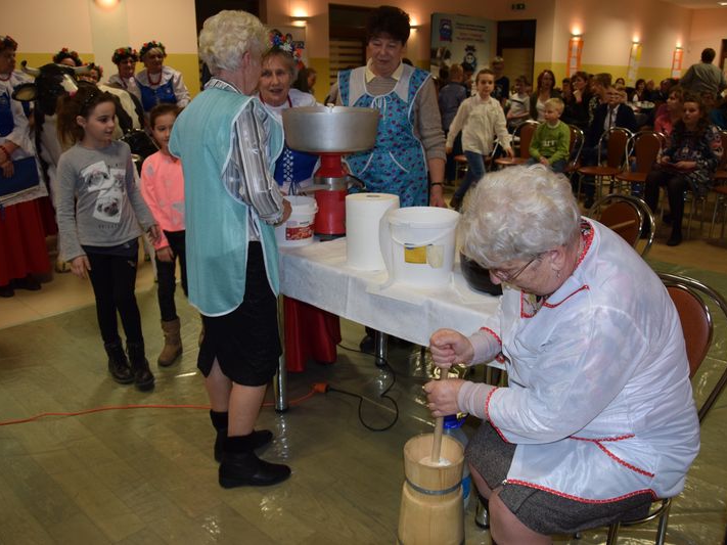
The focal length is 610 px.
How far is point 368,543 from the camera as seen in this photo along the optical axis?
1767mm

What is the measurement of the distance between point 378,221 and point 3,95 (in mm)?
2968

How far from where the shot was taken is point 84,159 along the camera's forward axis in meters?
2.48

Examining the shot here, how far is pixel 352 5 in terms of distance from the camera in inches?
403

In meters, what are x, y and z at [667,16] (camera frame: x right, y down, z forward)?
(8.64, -7.27, 17.11)

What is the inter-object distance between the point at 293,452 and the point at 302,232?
799mm

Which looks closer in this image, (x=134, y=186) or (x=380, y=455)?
(x=380, y=455)

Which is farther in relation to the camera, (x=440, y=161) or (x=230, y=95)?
(x=440, y=161)

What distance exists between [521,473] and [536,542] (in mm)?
146

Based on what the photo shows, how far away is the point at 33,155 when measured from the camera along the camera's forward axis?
3.97m

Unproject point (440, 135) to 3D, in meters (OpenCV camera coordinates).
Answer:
(0.34, -0.61, 2.69)

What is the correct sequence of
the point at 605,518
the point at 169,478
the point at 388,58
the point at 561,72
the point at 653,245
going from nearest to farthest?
the point at 605,518, the point at 169,478, the point at 388,58, the point at 653,245, the point at 561,72

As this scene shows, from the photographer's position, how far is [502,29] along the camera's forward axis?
13.2m

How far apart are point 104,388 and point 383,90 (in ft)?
5.84

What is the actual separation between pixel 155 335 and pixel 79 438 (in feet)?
3.17

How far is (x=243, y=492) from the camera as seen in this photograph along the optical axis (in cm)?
200

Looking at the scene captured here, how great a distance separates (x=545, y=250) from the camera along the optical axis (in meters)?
1.09

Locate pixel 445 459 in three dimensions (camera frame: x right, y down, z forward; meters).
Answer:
(0.20, 0.45, 1.47)

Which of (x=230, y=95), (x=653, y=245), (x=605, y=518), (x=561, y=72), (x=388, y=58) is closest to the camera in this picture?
(x=605, y=518)

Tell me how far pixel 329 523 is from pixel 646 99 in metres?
11.2

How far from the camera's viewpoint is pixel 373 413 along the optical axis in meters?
2.45

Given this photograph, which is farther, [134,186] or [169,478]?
[134,186]

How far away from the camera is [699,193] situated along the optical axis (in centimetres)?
513
